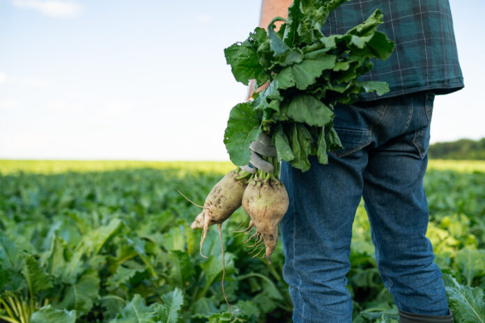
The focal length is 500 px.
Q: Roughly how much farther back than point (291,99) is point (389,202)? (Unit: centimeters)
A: It's 25 cm deeper.
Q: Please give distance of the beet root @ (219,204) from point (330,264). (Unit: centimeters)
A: Just about 31 cm.
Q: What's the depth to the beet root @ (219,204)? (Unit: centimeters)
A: The depth is 127 cm.
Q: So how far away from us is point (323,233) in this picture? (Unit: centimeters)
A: Roughly 120 cm from the viewpoint.
